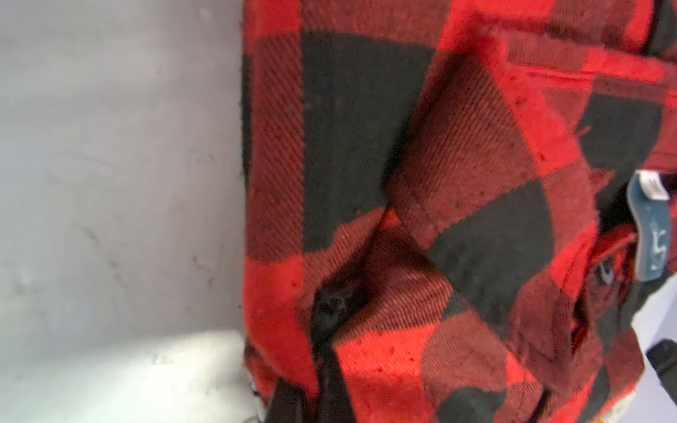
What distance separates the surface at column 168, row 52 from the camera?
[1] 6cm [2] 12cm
1
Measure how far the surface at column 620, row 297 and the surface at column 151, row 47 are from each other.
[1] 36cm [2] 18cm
2
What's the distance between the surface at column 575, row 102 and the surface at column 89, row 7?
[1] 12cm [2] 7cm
1
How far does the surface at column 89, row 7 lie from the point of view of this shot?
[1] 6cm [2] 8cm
1
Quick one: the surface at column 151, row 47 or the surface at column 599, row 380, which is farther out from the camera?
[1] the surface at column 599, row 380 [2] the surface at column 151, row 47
1
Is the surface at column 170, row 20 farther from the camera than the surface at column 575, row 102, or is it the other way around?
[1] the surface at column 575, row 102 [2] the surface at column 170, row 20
1
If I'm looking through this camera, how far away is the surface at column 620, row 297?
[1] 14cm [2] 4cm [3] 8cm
1
